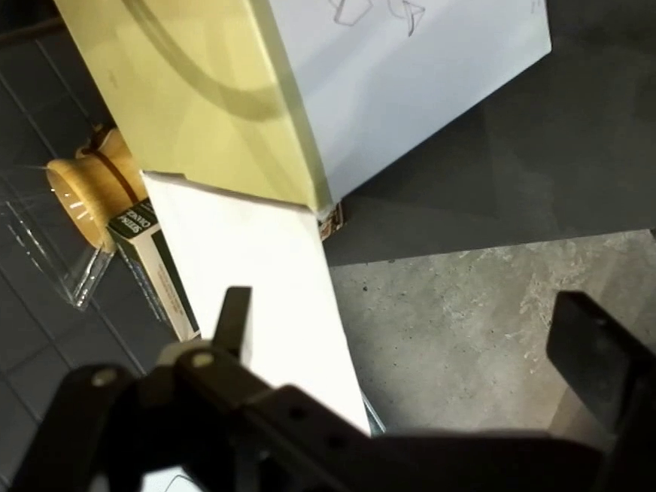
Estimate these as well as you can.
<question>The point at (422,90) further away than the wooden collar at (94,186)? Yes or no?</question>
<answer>No</answer>
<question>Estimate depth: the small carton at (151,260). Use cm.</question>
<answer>The depth is 34.7 cm.</answer>
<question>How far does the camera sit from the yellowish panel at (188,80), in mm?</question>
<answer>201 mm from the camera.</answer>
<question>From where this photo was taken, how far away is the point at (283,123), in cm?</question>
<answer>Somewhere near 17.7 cm.</answer>
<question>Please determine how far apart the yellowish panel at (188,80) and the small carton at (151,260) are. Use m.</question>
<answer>Straight line: 0.173 m.</answer>
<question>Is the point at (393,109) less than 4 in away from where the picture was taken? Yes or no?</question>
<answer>No</answer>
